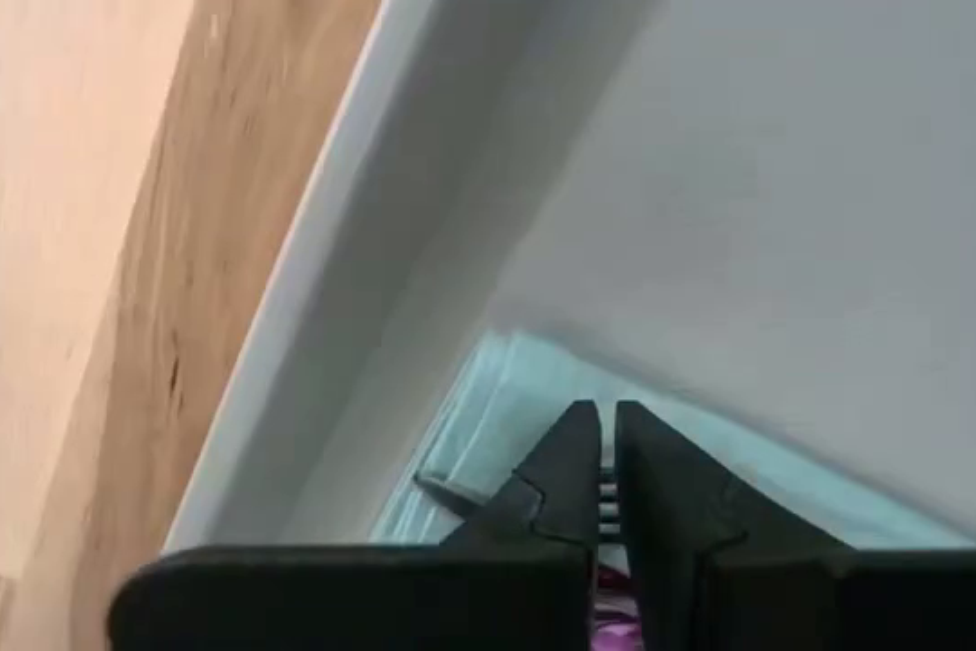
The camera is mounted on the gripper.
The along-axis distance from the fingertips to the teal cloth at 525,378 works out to 22 mm.
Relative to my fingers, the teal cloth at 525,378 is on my left.
